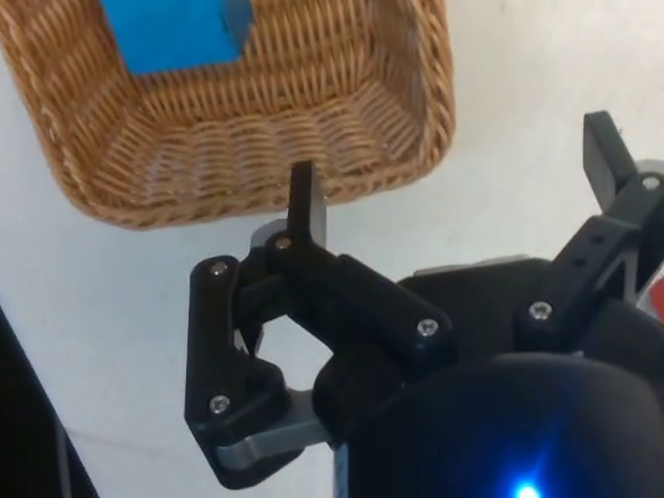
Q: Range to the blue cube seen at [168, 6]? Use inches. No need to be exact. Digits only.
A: 12
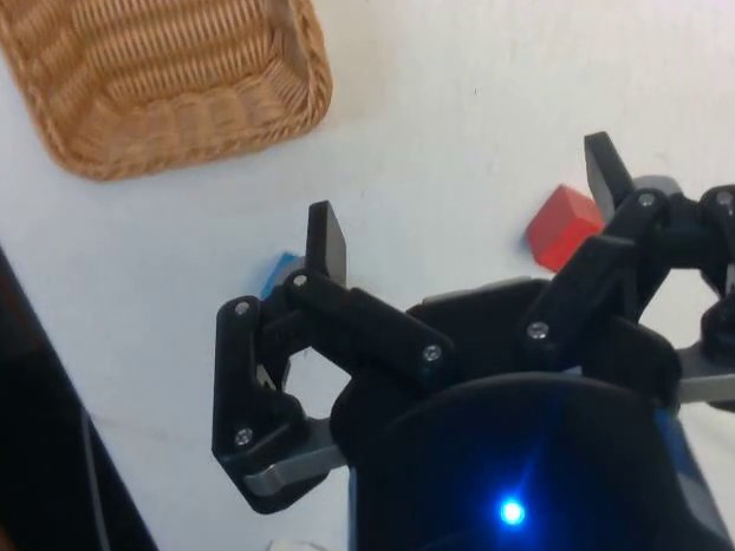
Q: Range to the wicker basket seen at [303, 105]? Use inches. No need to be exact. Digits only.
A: 19
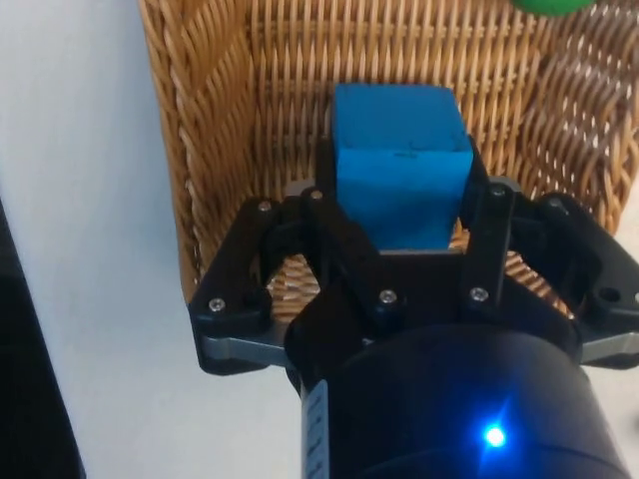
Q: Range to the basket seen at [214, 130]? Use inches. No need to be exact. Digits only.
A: 10
